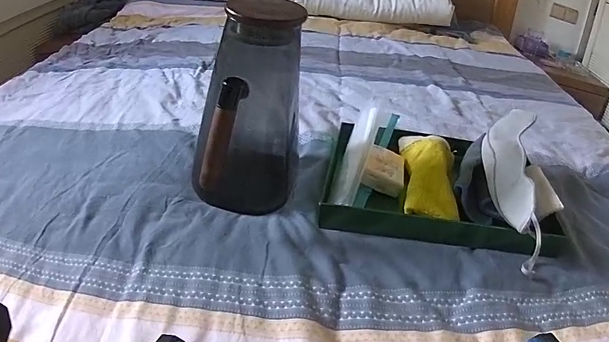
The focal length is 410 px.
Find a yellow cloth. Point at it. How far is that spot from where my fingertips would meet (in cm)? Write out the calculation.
Where the fingertips would meet: pixel (360, 339), depth ≈ 12.9 cm
Yellow cloth: pixel (428, 179), depth ≈ 50.0 cm
Ahead = object depth - fingertip depth = 50.0 - 12.9 = 37.1 cm
Right of the fingertips ≈ 8.7 cm
Down from the fingertips ≈ -9.6 cm
Distance = √(ahead² + right² + down²) = √(37.1² + 8.7² + (-9.6)²) = 39.3 cm
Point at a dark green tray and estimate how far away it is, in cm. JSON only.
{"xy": [415, 221], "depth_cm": 45.2}
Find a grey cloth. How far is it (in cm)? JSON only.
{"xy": [470, 182], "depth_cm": 50.4}
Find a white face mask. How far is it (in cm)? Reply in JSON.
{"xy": [506, 167], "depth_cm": 48.5}
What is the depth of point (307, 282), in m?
0.396
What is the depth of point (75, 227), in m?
0.409
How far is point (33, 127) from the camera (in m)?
0.580
